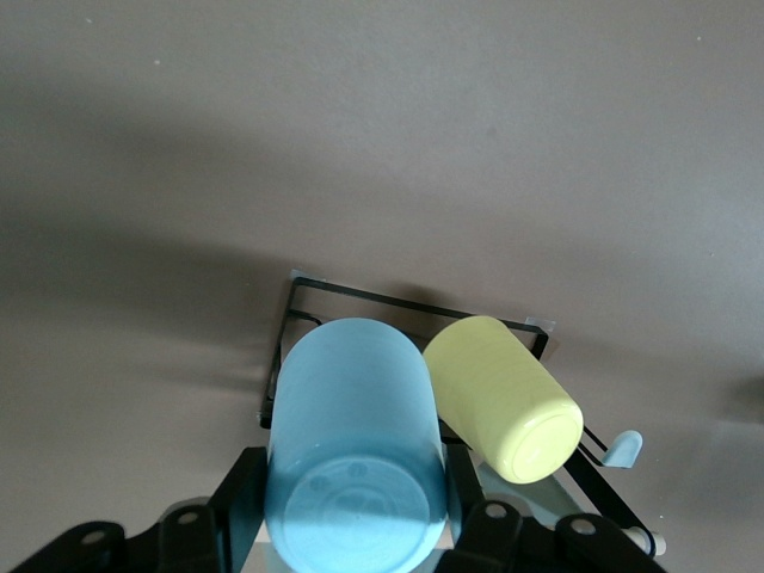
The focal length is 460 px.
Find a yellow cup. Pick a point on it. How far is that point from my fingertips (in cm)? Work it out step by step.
Where the fingertips would meet: at (356, 466), depth ≈ 16.4 cm
Yellow cup: at (497, 396), depth ≈ 26.5 cm
Forward = object depth − fingertip depth = 26.5 − 16.4 = 10.1 cm
Right of the fingertips ≈ 7.4 cm
Down from the fingertips ≈ -0.2 cm
Straight-line distance = √(forward² + right² + down²) = √(10.1² + 7.4² + (-0.2)²) = 12.5 cm
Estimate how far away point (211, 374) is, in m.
0.366
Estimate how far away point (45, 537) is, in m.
0.386
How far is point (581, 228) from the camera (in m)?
0.394
